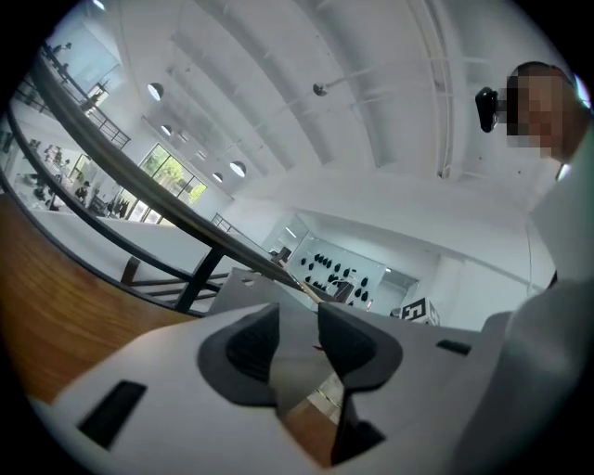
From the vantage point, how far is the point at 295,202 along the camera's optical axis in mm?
3261

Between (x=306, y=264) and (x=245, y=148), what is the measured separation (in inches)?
180.63

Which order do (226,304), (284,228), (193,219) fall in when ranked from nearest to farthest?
1. (226,304)
2. (193,219)
3. (284,228)

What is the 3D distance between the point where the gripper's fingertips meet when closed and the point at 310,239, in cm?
474.9

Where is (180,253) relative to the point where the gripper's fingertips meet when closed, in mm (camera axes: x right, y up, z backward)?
(-1426, -174, -1289)

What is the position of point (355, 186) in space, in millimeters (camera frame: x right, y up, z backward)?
(1122, 954, -2506)

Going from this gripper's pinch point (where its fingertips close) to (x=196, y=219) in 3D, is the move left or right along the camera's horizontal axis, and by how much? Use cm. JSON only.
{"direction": "left", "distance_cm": 39.3}

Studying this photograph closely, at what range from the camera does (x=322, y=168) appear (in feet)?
11.282

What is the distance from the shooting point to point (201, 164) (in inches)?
189.19

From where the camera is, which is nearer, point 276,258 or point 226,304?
point 226,304

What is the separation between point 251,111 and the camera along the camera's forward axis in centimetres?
295.1

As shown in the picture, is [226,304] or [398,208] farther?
[398,208]

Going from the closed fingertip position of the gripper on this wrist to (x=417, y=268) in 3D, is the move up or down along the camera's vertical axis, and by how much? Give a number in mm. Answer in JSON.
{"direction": "down", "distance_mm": 765}

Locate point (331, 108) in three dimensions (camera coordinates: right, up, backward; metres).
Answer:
(0.644, 2.367, -2.015)

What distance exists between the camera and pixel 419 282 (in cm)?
256.4

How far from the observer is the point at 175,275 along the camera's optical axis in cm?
43.9

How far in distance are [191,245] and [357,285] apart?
3636mm

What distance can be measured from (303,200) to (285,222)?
94.7 centimetres

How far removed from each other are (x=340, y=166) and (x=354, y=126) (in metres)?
1.046

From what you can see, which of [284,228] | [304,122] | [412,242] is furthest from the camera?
[284,228]

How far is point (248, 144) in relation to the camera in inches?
159.66

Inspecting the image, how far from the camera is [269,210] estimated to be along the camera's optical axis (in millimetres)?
4196

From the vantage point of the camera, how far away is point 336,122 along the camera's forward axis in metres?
2.262

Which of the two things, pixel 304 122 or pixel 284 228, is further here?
pixel 284 228

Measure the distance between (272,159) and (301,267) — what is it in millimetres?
3732

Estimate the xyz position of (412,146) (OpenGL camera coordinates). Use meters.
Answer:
(1.909, 1.477, -1.673)

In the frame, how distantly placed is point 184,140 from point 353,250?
7.349 metres
